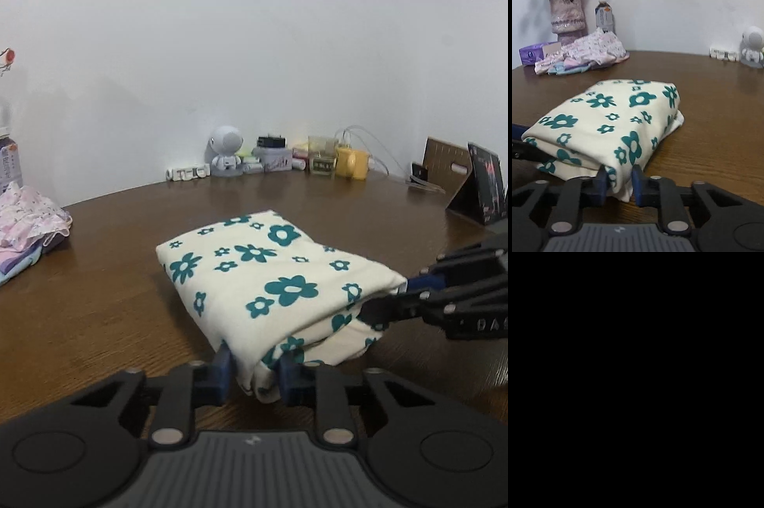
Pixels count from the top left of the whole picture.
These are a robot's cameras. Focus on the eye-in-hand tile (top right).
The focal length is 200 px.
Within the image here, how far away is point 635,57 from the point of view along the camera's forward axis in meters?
0.619

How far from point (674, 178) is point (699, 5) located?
62.5 cm

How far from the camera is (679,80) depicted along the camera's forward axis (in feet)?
1.423

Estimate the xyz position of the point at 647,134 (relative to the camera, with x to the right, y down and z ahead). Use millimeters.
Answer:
(8, 8, 181)

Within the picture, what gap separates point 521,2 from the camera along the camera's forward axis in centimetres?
75.7

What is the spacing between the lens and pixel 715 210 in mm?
65

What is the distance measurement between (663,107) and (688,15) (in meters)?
0.557

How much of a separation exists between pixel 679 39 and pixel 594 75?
0.373m

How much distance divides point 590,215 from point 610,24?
0.669 m

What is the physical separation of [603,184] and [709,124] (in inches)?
8.83

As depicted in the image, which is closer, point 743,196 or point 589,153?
point 589,153

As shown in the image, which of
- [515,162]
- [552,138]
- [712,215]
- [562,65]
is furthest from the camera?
[562,65]

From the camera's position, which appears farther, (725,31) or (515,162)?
(725,31)

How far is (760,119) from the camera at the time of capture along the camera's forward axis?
29.2 centimetres

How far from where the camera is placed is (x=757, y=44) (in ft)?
1.700

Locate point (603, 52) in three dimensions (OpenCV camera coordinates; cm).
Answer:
(-9.4, -20.6, 52.7)

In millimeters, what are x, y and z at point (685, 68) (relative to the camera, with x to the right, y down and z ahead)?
(129, -153, 511)

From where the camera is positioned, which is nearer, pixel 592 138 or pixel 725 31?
pixel 592 138

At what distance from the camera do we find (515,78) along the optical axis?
519 mm

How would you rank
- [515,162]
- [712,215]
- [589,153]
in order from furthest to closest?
[515,162] → [589,153] → [712,215]

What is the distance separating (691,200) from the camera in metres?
0.086

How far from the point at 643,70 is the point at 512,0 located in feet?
2.971

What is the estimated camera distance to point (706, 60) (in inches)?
23.10
